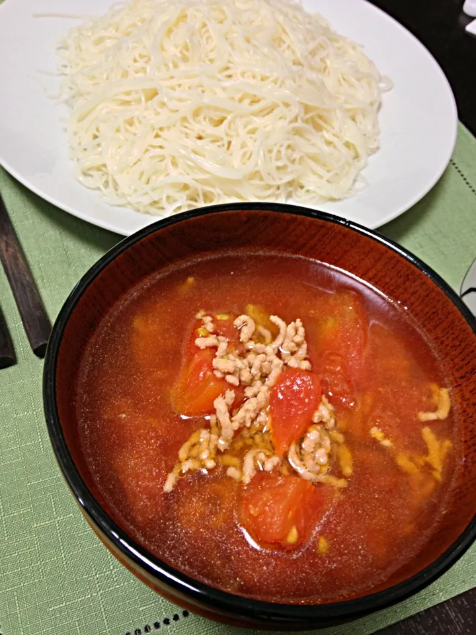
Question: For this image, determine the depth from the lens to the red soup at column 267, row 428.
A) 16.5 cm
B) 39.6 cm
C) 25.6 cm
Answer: C)

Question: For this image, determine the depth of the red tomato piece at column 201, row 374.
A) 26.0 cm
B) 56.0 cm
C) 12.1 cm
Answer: A)

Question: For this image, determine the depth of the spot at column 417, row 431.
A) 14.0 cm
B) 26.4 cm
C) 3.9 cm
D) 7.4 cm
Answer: B)

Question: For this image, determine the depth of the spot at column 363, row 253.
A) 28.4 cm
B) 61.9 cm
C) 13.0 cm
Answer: A)

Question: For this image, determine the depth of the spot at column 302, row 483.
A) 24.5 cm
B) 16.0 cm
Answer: A)

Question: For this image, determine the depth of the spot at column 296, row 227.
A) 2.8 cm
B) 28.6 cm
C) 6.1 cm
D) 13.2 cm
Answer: B)

